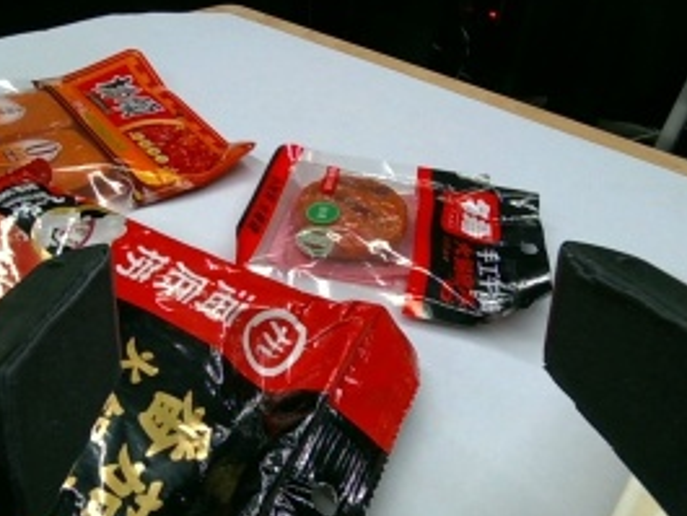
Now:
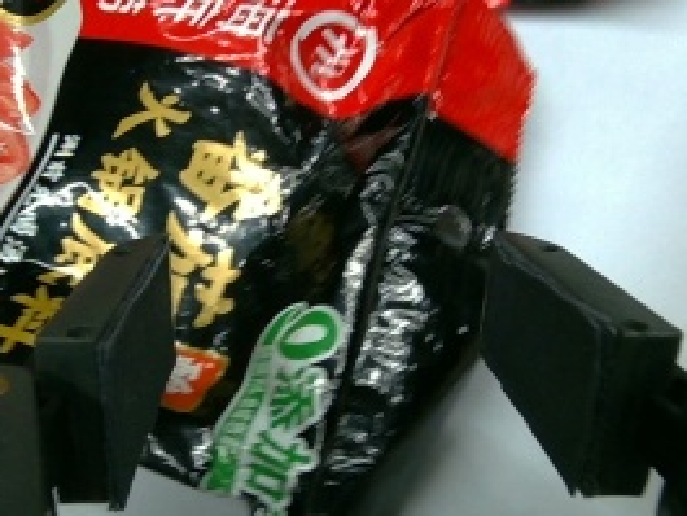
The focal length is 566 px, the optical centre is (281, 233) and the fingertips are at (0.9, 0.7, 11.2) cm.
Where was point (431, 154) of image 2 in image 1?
[321, 438]
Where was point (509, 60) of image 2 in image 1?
[399, 373]
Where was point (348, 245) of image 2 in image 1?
[242, 501]
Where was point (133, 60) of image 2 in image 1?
[129, 318]
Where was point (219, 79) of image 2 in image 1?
[186, 347]
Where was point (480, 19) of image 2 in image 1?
[384, 338]
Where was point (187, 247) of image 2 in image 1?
[129, 475]
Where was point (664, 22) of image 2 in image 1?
[532, 355]
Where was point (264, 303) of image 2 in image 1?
out of view
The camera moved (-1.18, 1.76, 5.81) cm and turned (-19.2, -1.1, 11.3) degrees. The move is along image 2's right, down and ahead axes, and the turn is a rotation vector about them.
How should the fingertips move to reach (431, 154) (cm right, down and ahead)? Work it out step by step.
Match in image 1: (321, 438)
Lens distortion: small
Without the rotation = (321, 438) rotated by (19.2, 1.1, -11.3) degrees = (348, 229)
Disparity in x = 348 - 431 = -83 px
Pixels from centre = 348 - 281 = 67 px
Depth = (focal length * move right - pixels from centre * move ahead) / disparity = (566 * (-1.18) - 67 * 5.81) / (-83) = (-667.88 - 389.27) / (-83) = -1057.15 / (-83) = 12.7 cm
Right of the camera = (x - centre x) * depth / focal length = (431 - 281) * 12.7 / 566 = 3.4 cm
Down from the camera = (y - centre y) * depth / focal length = (154 - 233) * 12.7 / 566 = -1.8 cm
From the fingertips = (right, down, depth) - fingertips = (3.4, -1.8, 12.7) - (0.9, 0.7, 11.2) = (2.5, -2.5, 1.5) cm
Is that point where the fingertips would close? no
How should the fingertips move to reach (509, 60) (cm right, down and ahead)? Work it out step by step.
Match in image 1: (399, 373)
Lens distortion: small
Without the rotation = (399, 373) rotated by (19.2, 1.1, -11.3) degrees = (414, 155)
Disparity in x = 414 - 509 = -95 px
Pixels from centre = 414 - 281 = 133 px
Depth = (focal length * move right - pixels from centre * move ahead) / disparity = (566 * (-1.18) - 133 * 5.81) / (-95) = (-667.88 - 772.73) / (-95) = -1440.61 / (-95) = 15.2 cm
Right of the camera = (x - centre x) * depth / focal length = (509 - 281) * 15.2 / 566 = 6.1 cm
Down from the camera = (y - centre y) * depth / focal length = (60 - 233) * 15.2 / 566 = -4.6 cm
From the fingertips = (right, down, depth) - fingertips = (6.1, -4.6, 15.2) - (0.9, 0.7, 11.2) = (5.2, -5.3, 4.0) cm
Is that point where the fingertips would close? no
